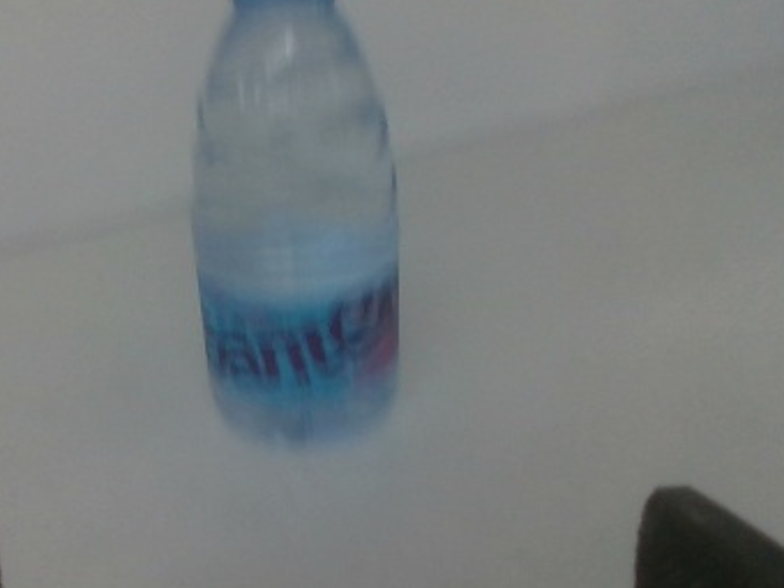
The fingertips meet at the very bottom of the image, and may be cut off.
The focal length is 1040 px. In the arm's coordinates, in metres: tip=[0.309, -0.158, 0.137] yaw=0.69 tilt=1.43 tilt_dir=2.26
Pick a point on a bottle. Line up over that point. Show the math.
Bottle: pixel (300, 240)
Going straight down, the gripper lands: below the picture
Error right in the picture ~ 0.003 m
Error up in the picture ~ 0.174 m
Picture right, in the arm's axes = (cos(yaw), sin(yaw)) = (cos(0.69), sin(0.69)) = (0.771, 0.637)
Picture up, in the arm's axes = (-sin(yaw), cos(yaw)) = (-0.637, 0.771)
Move = error right * picture right + error up * picture up = 0.003 * (0.771, 0.637) + 0.174 * (-0.637, 0.771) = (-0.109, 0.136) m
Goal = tip + move = (0.309, -0.158) + (-0.109, 0.136) = (0.200, -0.022) m
Distance to move = sqrt((-0.109)**2 + 0.136**2) = 0.174 m
Lined up already (within 0.02 m)? 0.174 >= 0.02, so no
